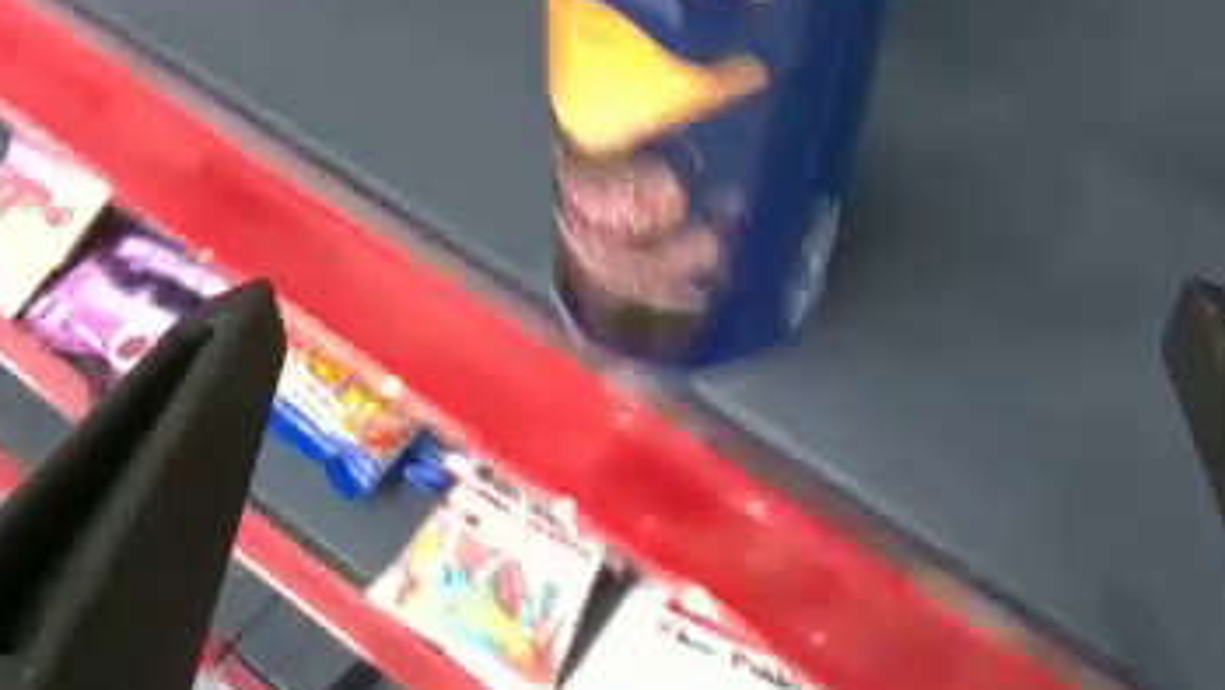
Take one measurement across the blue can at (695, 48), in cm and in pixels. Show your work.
True size ≈ 5.3 cm
Edge pixels: (546, 47), (875, 51)
Size in pixels = √((875 − 546)² + (51 − 47)²) = 329 px
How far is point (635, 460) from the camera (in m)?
0.27
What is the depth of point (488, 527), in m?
0.68
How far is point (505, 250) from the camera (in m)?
0.29
